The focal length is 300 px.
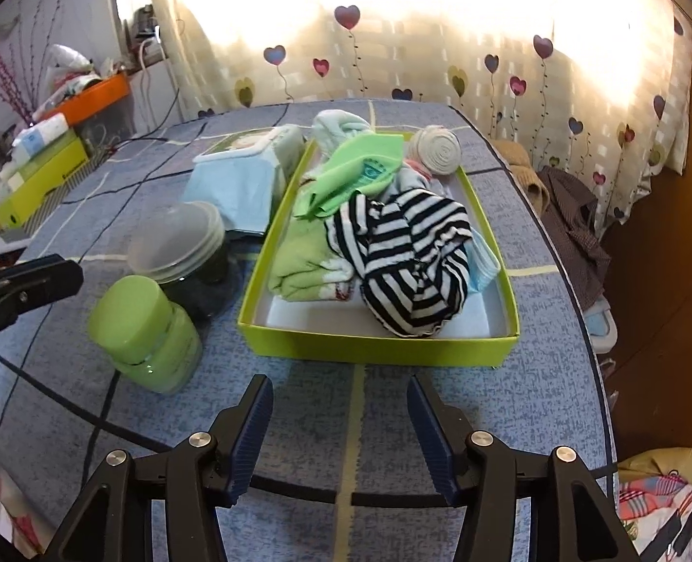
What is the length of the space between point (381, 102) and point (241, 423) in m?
0.607

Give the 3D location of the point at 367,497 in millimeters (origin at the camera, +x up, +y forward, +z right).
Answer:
(-103, 116, 11)

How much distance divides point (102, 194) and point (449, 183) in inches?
20.37

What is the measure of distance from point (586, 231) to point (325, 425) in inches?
30.09

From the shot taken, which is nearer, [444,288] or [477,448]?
[477,448]

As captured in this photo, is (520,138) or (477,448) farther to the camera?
(520,138)

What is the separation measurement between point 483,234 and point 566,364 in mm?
111

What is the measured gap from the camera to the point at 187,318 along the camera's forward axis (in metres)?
0.160

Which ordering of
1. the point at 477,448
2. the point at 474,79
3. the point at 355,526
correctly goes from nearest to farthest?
the point at 477,448 < the point at 355,526 < the point at 474,79

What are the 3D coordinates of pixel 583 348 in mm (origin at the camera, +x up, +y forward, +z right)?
(-42, 154, 164)

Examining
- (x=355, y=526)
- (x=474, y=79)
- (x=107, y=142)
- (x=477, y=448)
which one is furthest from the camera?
(x=107, y=142)

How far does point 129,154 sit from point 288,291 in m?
0.603

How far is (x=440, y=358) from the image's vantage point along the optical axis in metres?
0.155

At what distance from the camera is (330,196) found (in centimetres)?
20.1

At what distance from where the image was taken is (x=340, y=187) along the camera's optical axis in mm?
205

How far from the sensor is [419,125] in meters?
0.431

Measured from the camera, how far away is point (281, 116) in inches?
19.37

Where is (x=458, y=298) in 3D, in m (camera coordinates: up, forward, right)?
(-0.009, 0.160, 0.063)

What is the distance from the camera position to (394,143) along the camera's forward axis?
0.696ft

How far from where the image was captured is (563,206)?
0.590 m

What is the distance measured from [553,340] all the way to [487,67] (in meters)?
0.600

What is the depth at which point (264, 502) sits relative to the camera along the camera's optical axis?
113mm

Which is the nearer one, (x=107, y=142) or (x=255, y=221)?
(x=255, y=221)
